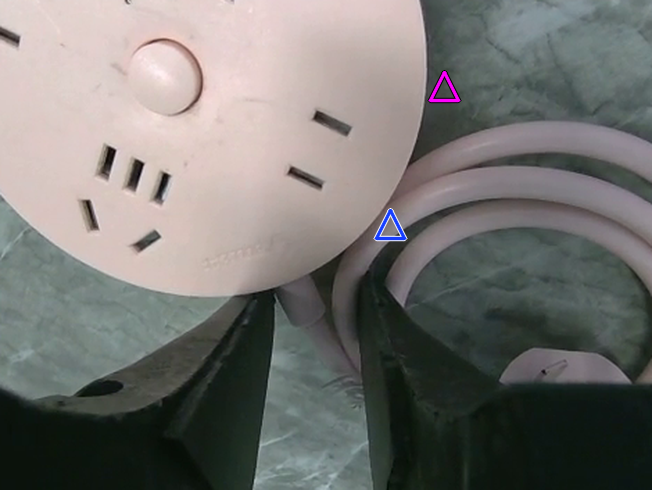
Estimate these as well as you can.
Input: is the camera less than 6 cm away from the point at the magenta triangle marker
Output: Nope
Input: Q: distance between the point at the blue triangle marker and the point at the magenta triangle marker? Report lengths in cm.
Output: It comes to 3.5 cm.
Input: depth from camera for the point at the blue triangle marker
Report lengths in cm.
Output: 13.5 cm or so.
